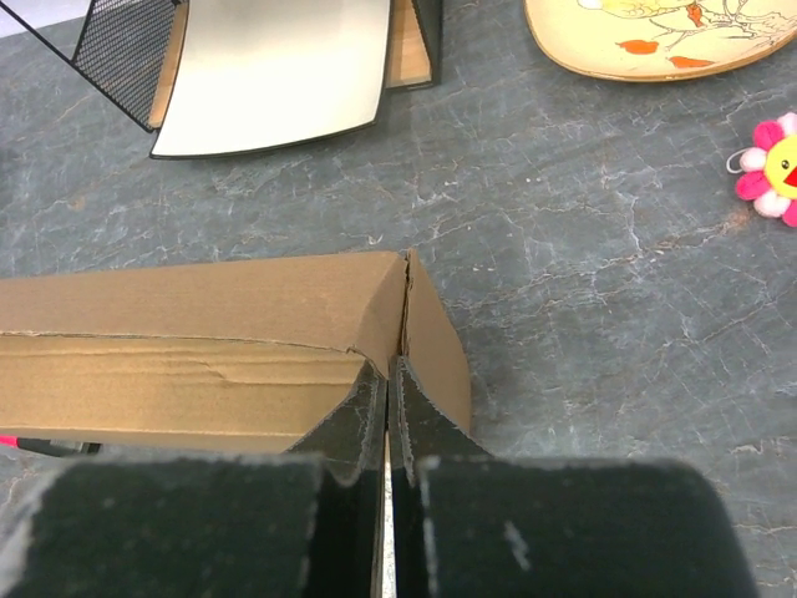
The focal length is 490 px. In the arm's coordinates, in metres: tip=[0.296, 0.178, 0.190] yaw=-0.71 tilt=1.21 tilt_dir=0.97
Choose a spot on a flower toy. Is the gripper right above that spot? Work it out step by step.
Flower toy: pixel (767, 183)
Spot straight below the gripper: (390, 368)
Error right in the picture ≈ 0.188 m
Error up in the picture ≈ 0.130 m
Picture right, in the arm's axes = (cos(yaw), sin(yaw)) = (cos(-0.71), sin(-0.71)) = (0.758, -0.652)
Picture up, in the arm's axes = (-sin(yaw), cos(yaw)) = (0.652, 0.758)
Move = error right * picture right + error up * picture up = 0.188 * (0.758, -0.652) + 0.130 * (0.652, 0.758) = (0.227, -0.024) m
New position = tip + move = (0.296, 0.178) + (0.227, -0.024) = (0.523, 0.154) m
Distance to move = sqrt(0.227^2 + (-0.024)^2) = 0.228 m
Lined up (within 0.02 m)? 0.228 >= 0.02, so no
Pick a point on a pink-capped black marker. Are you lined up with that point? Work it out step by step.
Pink-capped black marker: pixel (45, 447)
Spot straight below the gripper: (390, 368)
Error right in the picture ≈ -0.347 m
Error up in the picture ≈ -0.012 m
Picture right, in the arm's axes = (cos(yaw), sin(yaw)) = (cos(-0.71), sin(-0.71)) = (0.758, -0.652)
Picture up, in the arm's axes = (-sin(yaw), cos(yaw)) = (0.652, 0.758)
Move = error right * picture right + error up * picture up = -0.347 * (0.758, -0.652) + (-0.012) * (0.652, 0.758) = (-0.271, 0.217) m
New position = tip + move = (0.296, 0.178) + (-0.271, 0.217) = (0.025, 0.395) m
Distance to move = sqrt((-0.271)^2 + 0.217^2) = 0.347 m
Lined up (within 0.02 m)? 0.347 >= 0.02, so no
